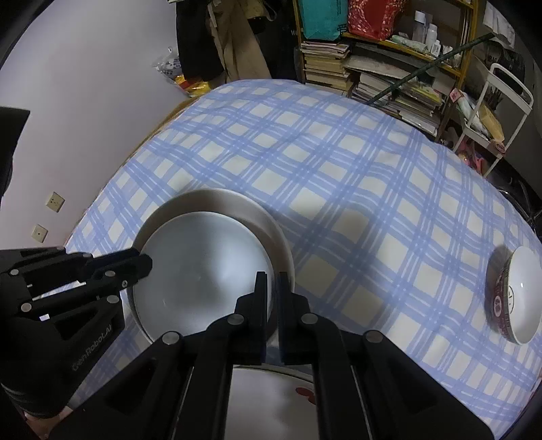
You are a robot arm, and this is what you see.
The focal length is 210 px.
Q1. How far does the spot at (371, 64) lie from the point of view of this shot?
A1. 59.1 centimeters

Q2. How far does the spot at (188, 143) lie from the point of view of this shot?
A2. 28.1 centimeters

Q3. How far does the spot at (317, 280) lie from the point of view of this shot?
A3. 17.1 centimeters

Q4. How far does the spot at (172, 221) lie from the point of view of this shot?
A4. 14.9 centimeters

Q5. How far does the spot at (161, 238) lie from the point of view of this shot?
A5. 15.0 centimeters

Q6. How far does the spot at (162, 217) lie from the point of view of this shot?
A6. 15.9 centimeters

